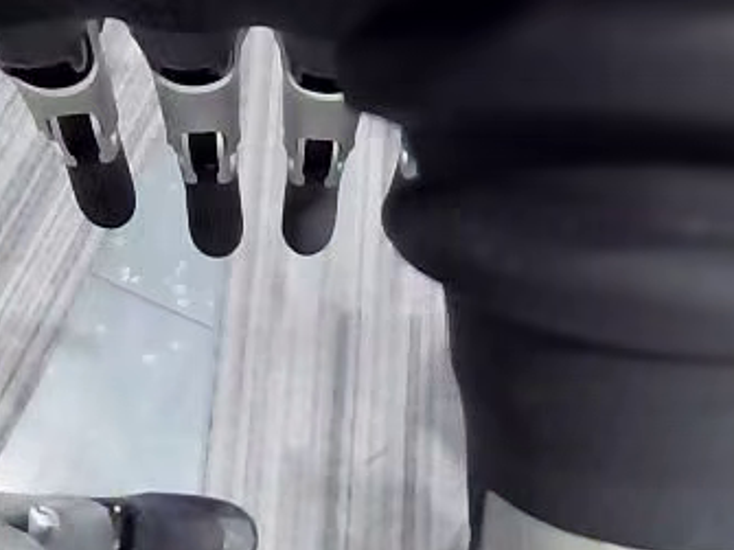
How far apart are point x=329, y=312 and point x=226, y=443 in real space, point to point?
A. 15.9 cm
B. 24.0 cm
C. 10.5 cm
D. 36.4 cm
A.
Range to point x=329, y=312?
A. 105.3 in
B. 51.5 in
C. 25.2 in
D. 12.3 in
C.
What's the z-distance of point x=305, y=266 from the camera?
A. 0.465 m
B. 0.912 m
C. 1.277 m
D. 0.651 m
D.
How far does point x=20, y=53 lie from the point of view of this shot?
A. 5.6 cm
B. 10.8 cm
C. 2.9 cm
B.
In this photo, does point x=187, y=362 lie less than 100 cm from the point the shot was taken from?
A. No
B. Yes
B.
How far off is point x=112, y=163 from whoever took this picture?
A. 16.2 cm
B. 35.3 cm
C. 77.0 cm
A.
